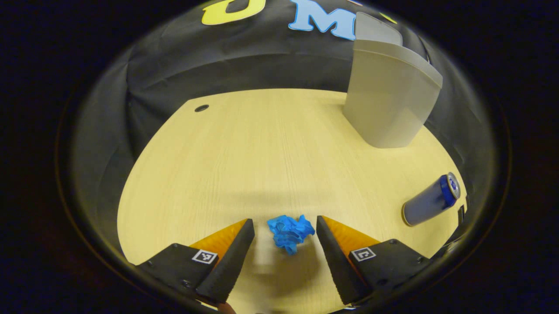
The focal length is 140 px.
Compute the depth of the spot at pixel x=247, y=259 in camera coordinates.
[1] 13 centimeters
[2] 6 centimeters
1
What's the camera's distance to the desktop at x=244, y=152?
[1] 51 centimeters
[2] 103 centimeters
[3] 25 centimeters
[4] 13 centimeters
3
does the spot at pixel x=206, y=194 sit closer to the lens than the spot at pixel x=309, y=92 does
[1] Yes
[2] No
1
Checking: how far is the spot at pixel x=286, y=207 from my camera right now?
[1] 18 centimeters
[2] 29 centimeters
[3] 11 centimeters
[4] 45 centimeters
1
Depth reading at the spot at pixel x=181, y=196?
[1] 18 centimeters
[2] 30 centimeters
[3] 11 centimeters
1
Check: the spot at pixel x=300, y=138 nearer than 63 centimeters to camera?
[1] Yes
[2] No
1
